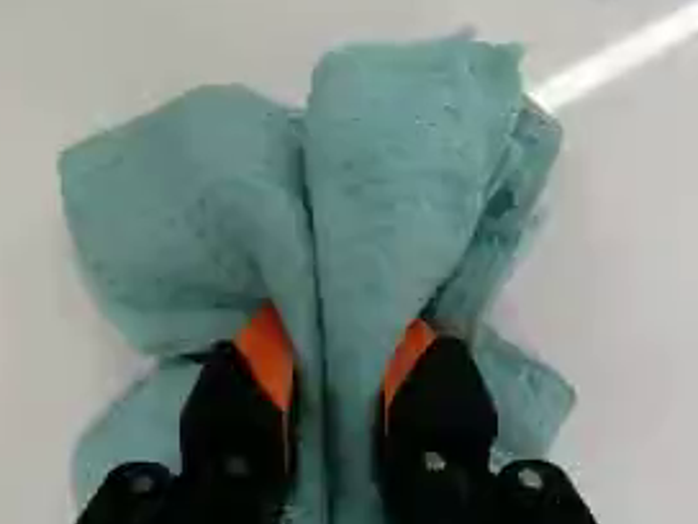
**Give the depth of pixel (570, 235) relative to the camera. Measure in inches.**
Its depth is about 8.9 inches.

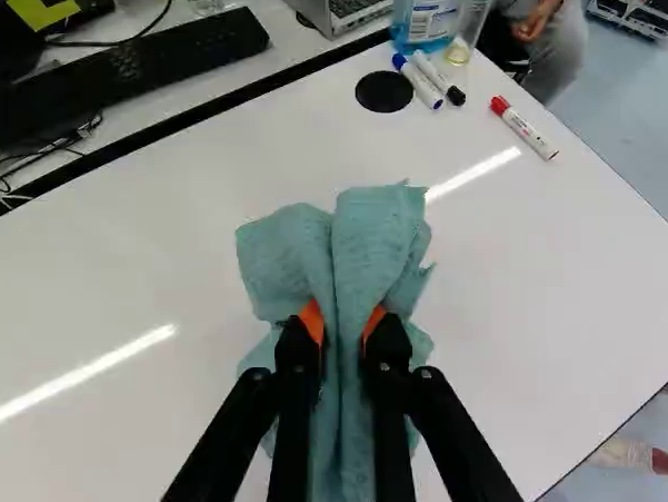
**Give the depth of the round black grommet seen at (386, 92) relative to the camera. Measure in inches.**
Its depth is about 16.5 inches.

